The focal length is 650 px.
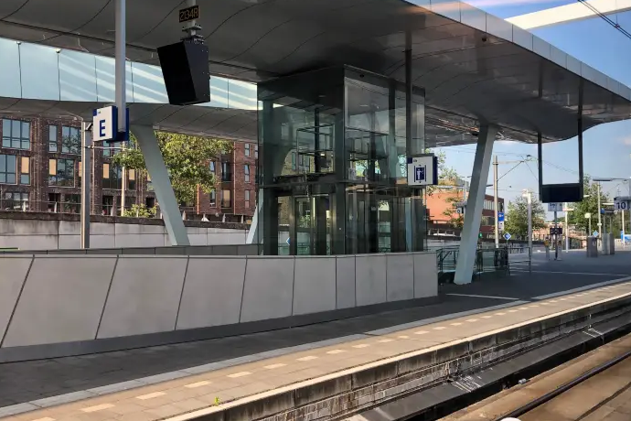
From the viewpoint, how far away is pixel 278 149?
56.5 ft

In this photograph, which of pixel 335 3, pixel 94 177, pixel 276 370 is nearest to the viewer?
pixel 276 370

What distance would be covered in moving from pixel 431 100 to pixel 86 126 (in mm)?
11649

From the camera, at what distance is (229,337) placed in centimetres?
1095

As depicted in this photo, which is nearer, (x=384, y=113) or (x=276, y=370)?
(x=276, y=370)

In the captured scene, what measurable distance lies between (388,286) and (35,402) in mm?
9569

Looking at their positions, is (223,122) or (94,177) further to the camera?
(94,177)

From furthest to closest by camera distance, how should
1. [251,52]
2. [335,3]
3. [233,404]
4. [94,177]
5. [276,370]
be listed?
[94,177], [251,52], [335,3], [276,370], [233,404]

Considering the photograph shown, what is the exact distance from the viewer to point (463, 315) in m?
14.0

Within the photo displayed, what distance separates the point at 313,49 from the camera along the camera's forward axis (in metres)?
15.1

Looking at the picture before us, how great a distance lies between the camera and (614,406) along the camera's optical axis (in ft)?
30.2

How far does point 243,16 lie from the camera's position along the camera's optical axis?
12604mm

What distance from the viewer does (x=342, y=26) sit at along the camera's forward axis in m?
13.5

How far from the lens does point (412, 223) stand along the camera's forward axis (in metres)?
18.0

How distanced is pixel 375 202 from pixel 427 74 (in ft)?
12.7

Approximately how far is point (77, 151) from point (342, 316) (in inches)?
2251

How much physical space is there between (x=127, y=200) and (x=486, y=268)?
5301 cm

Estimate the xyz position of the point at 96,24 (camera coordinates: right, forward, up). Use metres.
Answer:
(-4.38, 12.69, 3.72)

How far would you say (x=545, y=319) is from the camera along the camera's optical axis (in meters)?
13.1

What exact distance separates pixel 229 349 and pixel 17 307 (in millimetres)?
3083

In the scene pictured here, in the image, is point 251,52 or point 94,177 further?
point 94,177

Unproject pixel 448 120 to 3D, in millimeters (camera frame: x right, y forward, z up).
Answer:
(4893, 24019, 3322)

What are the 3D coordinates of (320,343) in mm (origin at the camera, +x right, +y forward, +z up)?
(77, 10292, -2109)
